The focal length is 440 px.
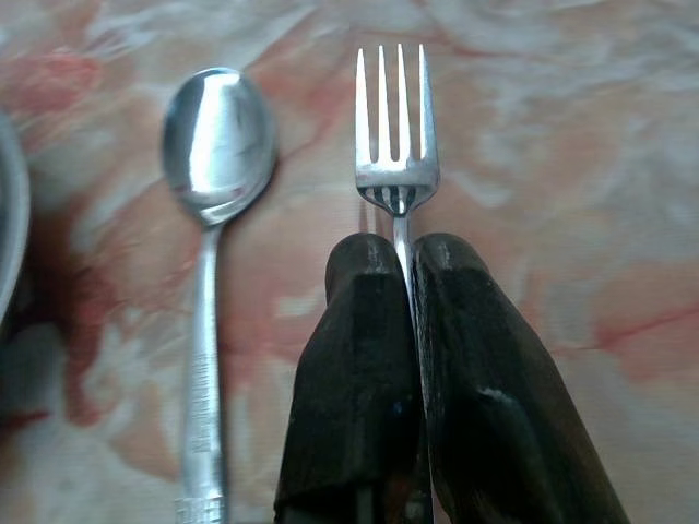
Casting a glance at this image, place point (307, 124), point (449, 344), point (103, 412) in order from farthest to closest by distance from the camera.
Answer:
point (307, 124) → point (103, 412) → point (449, 344)

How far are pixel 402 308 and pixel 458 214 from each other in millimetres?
78

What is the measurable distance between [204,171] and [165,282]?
0.119ft

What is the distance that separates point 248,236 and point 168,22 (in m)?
0.138

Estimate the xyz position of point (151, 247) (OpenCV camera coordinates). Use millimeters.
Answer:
(-65, -3, 144)

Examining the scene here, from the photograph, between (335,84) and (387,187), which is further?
(335,84)

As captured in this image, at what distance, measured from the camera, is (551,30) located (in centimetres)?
18.7

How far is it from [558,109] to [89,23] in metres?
0.221

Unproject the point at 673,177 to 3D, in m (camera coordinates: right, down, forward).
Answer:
(0.107, -0.027, 0.144)

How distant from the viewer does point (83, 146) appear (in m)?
0.171

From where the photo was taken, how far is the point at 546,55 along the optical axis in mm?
179

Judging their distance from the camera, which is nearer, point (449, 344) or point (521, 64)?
point (449, 344)

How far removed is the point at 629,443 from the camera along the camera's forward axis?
4.17 inches

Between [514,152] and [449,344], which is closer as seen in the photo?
[449,344]

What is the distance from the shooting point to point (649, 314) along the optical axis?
4.78 inches

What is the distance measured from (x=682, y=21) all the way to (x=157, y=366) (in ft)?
0.789

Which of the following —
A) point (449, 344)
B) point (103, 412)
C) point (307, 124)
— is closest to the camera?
point (449, 344)

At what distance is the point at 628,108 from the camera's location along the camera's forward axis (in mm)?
161

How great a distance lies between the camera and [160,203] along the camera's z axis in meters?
0.153

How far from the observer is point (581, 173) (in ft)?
0.483

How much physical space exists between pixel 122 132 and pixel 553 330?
170mm

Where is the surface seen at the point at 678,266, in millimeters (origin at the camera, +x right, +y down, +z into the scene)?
(96, 3, 128)

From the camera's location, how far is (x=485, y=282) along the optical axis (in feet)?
0.239
